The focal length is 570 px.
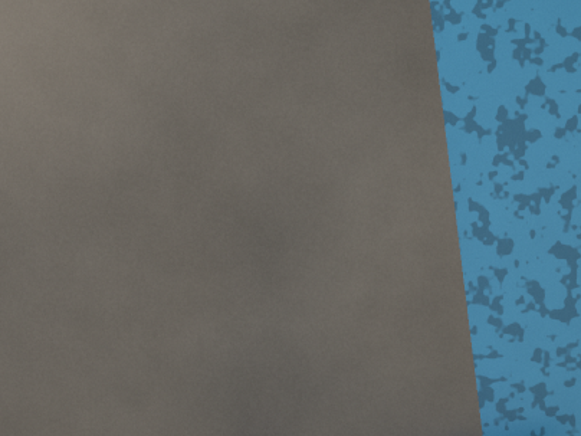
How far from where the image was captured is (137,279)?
0.15 metres

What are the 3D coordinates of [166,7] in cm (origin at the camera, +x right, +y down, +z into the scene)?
(-3.2, -5.3, 14.8)

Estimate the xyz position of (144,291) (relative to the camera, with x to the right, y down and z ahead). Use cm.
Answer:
(-3.8, 1.9, 14.6)

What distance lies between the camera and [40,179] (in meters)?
0.15

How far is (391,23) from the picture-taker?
0.15 metres

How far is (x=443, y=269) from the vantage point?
0.15 metres

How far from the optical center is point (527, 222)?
0.15 meters

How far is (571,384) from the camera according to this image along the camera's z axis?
0.492ft

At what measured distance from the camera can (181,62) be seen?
14.8 cm

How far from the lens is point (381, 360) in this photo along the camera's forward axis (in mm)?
147

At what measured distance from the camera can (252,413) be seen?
14.6 cm
